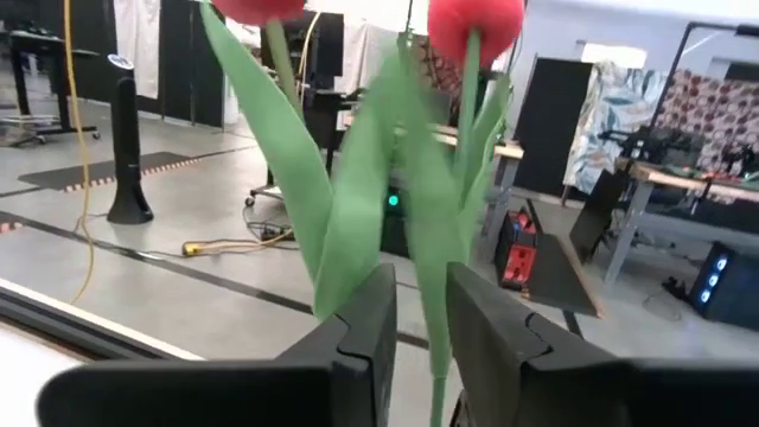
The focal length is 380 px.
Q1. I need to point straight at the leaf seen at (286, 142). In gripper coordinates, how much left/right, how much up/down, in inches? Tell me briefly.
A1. Move 1.5 in to the left and 1.5 in up.

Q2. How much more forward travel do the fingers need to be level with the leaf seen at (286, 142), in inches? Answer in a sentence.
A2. The leaf seen at (286, 142) lies ahead of the gripper tips, along the gripper axis, by 0.4 in.

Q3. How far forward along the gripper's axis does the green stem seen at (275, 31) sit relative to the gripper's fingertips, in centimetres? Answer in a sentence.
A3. The forward offset of the green stem seen at (275, 31) from the gripper's fingertips along the gripper's axis is 3.5 cm.

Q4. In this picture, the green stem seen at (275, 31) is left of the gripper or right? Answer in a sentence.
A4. In the photo, the green stem seen at (275, 31) is found to the left of the gripper.

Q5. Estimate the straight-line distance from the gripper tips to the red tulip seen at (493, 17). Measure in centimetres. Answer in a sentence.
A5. The separation between the fingertips and the red tulip seen at (493, 17) measures 8.8 cm.

